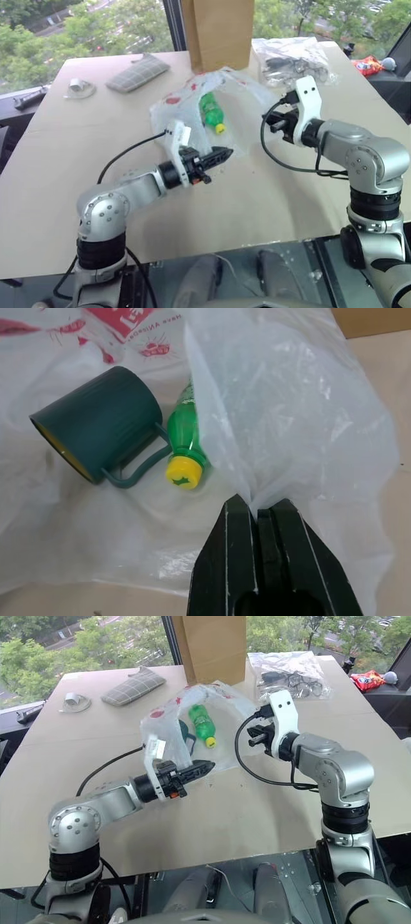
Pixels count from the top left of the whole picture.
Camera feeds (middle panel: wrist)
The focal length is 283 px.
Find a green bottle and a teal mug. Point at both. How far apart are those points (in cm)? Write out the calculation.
Green bottle: pixel (186, 429), depth ≈ 23.1 cm
Teal mug: pixel (100, 423), depth ≈ 23.6 cm
Offset in the image plane ≈ 7.4 cm
Depth offset = 23.6 − 23.1 = 0.5 cm
Total distance = √(offset in the image plane² + depth offset²) = √(7.4² + 0.5²) = 7.4 cm
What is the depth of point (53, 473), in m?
0.285
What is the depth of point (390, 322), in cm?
31.7
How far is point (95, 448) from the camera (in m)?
0.234
